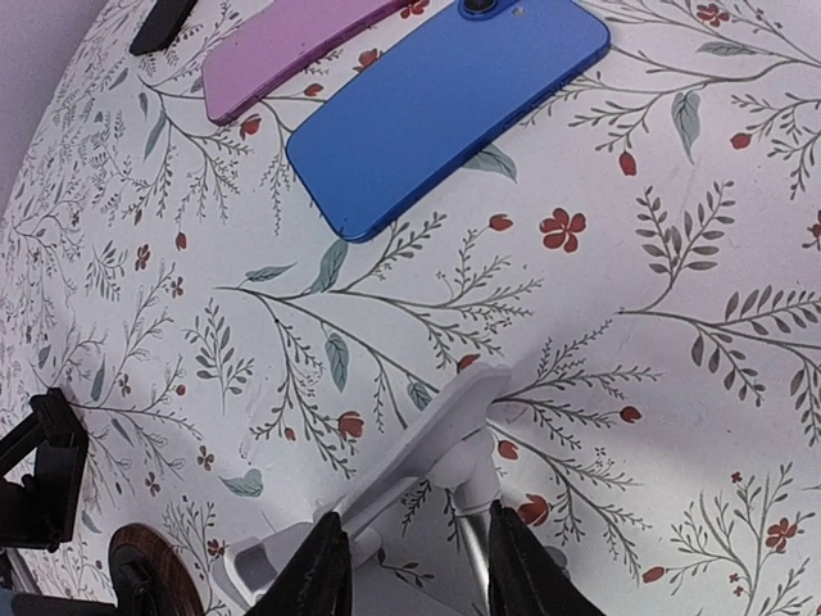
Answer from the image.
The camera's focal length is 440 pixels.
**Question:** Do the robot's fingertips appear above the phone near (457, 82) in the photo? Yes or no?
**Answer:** No

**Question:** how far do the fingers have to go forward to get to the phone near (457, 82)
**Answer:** 126 millimeters

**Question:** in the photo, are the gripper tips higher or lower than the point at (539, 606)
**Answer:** Higher

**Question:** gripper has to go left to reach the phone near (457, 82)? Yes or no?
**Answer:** No

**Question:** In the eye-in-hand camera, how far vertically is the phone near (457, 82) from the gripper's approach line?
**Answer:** Up 100 millimeters

